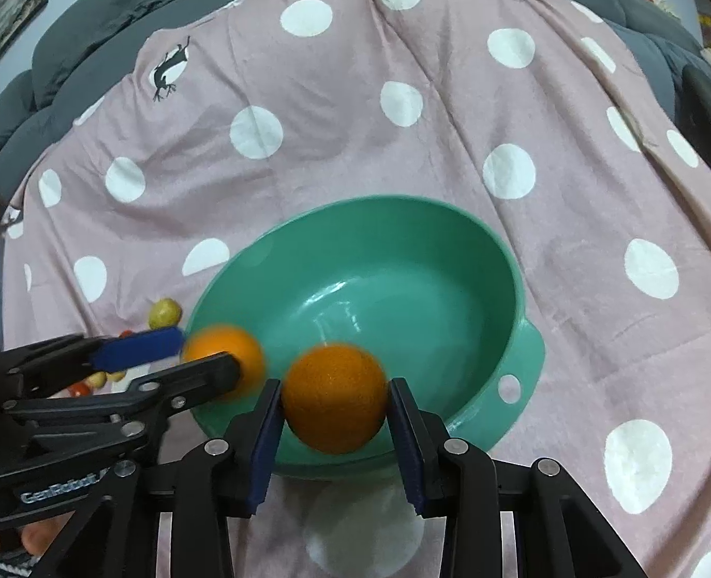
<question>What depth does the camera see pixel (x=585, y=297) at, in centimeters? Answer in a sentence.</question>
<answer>Pixel (x=585, y=297) sits 23.4 cm from the camera.</answer>
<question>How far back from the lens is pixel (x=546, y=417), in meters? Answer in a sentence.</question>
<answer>The estimated depth of pixel (x=546, y=417) from the camera is 0.168 m.</answer>
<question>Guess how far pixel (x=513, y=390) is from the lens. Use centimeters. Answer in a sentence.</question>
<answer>From the viewpoint of this photo, pixel (x=513, y=390) is 11.5 cm away.</answer>
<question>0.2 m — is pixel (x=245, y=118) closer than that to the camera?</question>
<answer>no</answer>
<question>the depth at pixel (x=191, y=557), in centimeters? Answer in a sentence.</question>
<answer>In camera coordinates, pixel (x=191, y=557) has a depth of 3.7 cm.</answer>
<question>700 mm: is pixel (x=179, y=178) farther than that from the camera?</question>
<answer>no</answer>
